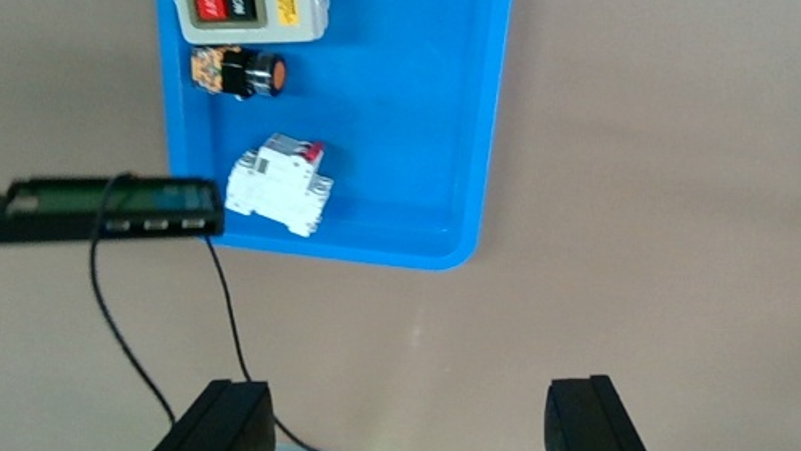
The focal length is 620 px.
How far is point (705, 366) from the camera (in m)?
0.61
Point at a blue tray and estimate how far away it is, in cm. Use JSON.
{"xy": [400, 82], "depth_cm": 51.0}
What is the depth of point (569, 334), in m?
0.60
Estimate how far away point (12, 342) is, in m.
0.65
